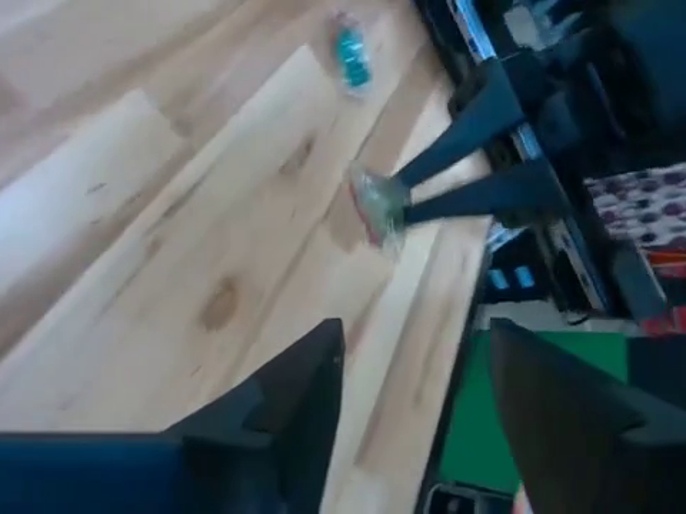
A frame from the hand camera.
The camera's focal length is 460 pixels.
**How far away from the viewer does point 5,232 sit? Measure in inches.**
7.7 inches or so.

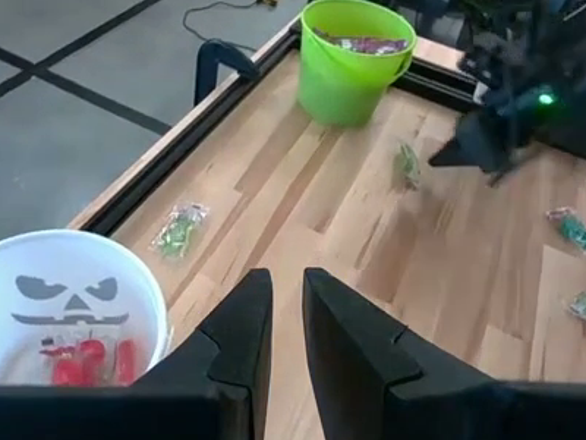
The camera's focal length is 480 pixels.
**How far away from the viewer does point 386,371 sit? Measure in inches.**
2.5 inches or so.

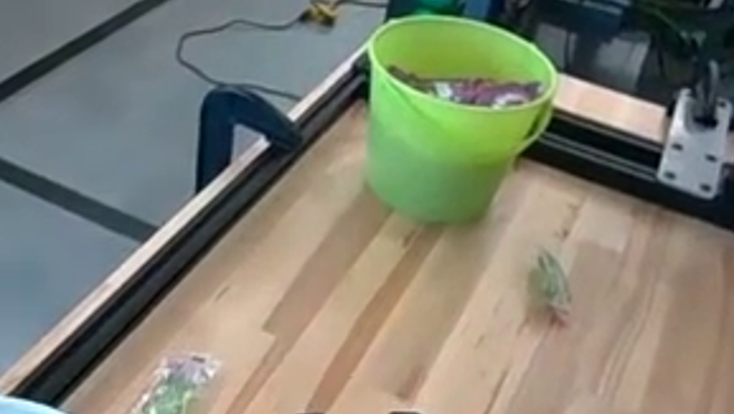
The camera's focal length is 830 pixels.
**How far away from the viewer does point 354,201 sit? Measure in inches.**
27.0 inches or so.

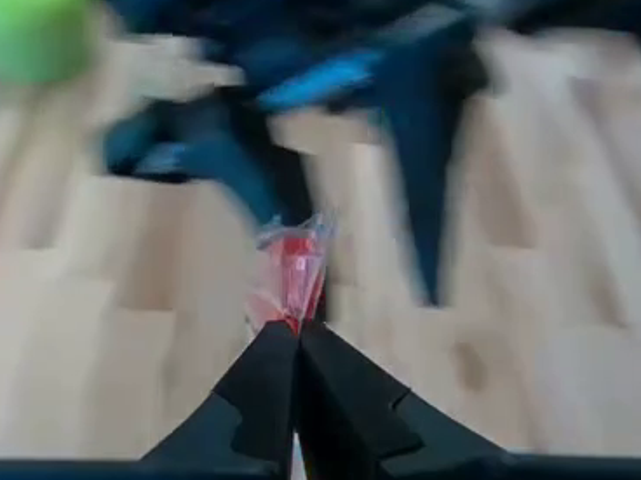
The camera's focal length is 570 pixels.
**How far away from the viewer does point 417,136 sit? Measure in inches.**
6.6 inches or so.

